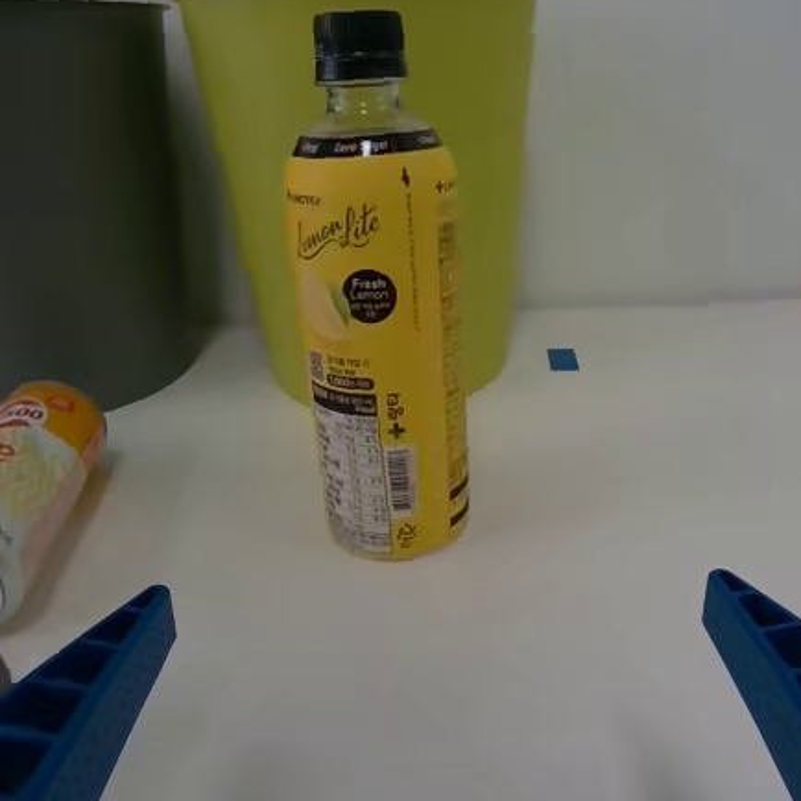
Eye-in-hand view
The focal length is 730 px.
Q1. Give me the direct distance from the light green bin @ (473,130) to the yellow-labelled plastic bottle @ (377,292). Use metres.
A1. roughly 0.16 m

Q2. Tell me the width of the yellow-labelled plastic bottle in the real world. Use metres.
A2. roughly 0.06 m

Q3. Which lies at a shorter distance from the camera: the light green bin @ (473,130) or the orange-and-white can?
A3. the orange-and-white can

